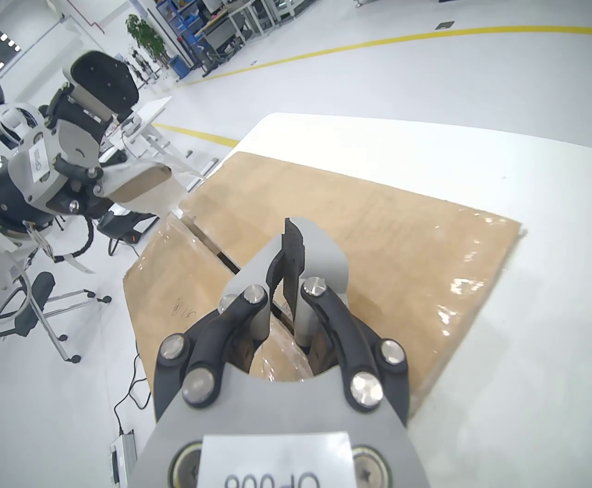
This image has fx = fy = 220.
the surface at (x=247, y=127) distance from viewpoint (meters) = 2.22
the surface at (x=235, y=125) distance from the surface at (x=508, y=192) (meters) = 2.58
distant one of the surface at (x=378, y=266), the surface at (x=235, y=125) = surface at (x=235, y=125)
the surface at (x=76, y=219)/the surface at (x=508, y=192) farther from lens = surface at (x=76, y=219)
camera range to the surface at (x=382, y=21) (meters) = 2.06
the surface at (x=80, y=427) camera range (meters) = 1.22
